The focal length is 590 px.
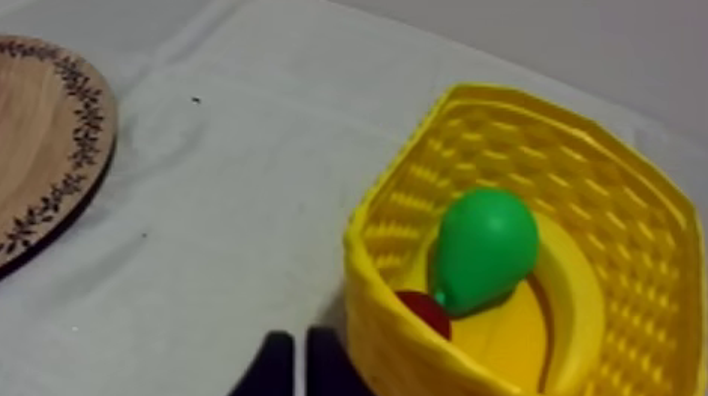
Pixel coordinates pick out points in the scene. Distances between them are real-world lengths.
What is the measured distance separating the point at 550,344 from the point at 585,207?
96mm

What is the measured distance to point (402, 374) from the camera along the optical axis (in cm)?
22.1

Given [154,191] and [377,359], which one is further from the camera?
[154,191]

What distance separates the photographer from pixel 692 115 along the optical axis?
1.976 feet

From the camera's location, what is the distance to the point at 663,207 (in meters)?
0.34

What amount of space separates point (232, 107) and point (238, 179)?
8.4 cm

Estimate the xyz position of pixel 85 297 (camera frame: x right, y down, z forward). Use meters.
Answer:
(-0.149, 0.055, 0.298)

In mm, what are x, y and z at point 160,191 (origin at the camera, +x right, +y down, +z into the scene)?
(-126, -4, 370)

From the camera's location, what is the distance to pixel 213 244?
348mm

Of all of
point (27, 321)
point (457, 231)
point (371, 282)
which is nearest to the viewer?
point (371, 282)

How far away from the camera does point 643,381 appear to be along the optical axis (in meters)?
0.27

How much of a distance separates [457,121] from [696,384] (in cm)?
20.3

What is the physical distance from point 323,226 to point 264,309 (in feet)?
0.26

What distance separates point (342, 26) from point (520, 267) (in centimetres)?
35.7

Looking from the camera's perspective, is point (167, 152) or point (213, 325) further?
point (167, 152)

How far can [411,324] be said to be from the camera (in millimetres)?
205

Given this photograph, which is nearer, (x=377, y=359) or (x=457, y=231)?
(x=377, y=359)

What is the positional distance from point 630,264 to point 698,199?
242mm

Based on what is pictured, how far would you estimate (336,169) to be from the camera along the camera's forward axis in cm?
42.5

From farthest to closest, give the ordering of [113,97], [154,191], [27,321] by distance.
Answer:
[113,97]
[154,191]
[27,321]

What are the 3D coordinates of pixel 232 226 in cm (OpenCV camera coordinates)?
(-7.6, 1.8, 36.2)

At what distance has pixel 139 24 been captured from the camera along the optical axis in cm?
51.7

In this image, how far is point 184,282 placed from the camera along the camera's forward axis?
322 mm
